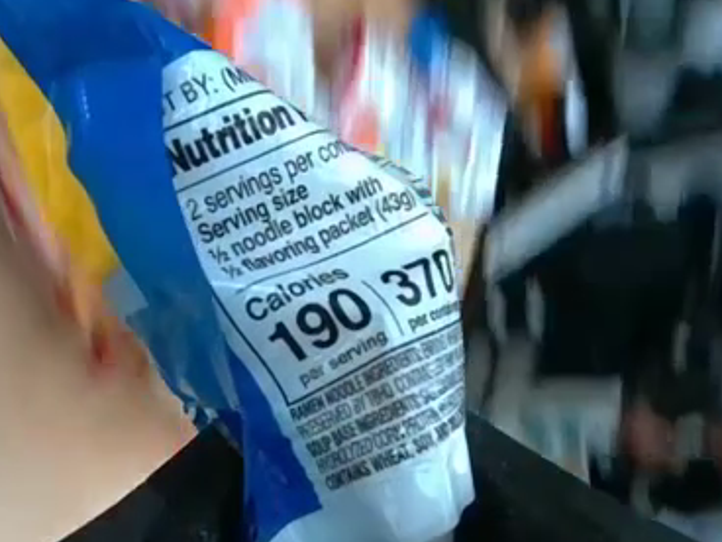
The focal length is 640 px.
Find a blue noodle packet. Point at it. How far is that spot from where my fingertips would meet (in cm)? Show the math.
Where the fingertips would meet: at (339, 425), depth ≈ 11.0 cm
Blue noodle packet: at (281, 289), depth ≈ 6.9 cm
Forward = object depth − fingertip depth = 6.9 − 11.0 = -4.1 cm
Right of the fingertips ≈ -1.0 cm
Down from the fingertips ≈ -2.2 cm
Distance = √(forward² + right² + down²) = √((-4.1)² + (-1.0)² + (-2.2)²) = 4.8 cm
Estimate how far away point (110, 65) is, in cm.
7.2
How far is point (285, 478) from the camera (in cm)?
7.0
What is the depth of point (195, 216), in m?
0.070
